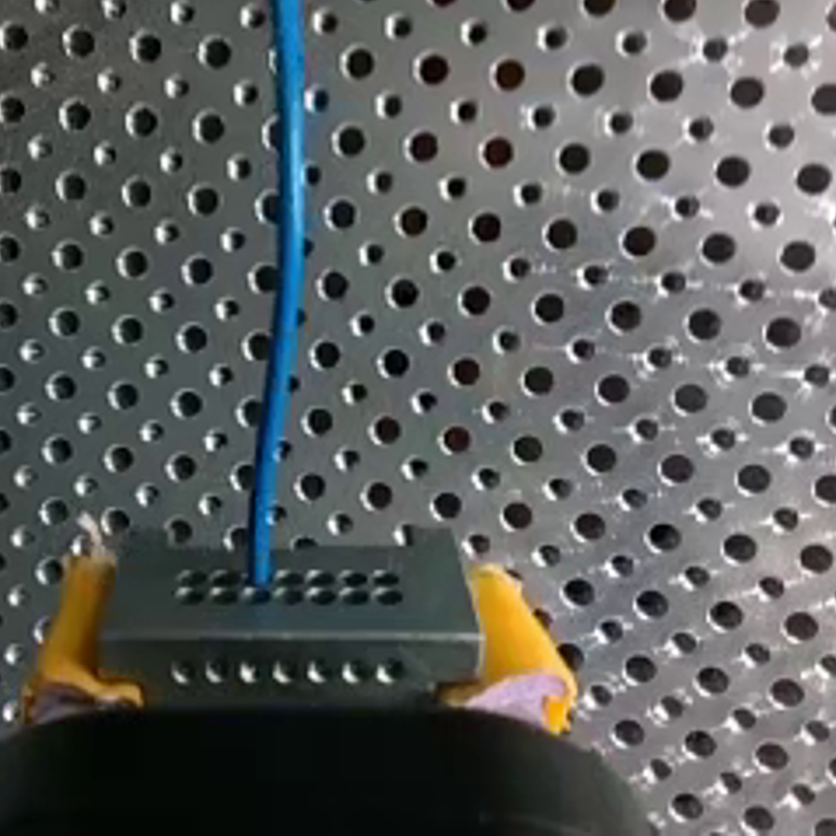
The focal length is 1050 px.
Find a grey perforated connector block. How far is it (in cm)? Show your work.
Position in the image: (358, 634)
Endpoints: (106, 619), (477, 619)
Span in the image = 477 - 106 = 371 px
True span ≈ 3.9 cm
Distance = focal length × true span / span in the image = 1050 × 3.9 / 371 = 11.0 cm
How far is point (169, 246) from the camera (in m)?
0.308
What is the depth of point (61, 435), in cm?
32.6
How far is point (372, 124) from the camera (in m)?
0.291
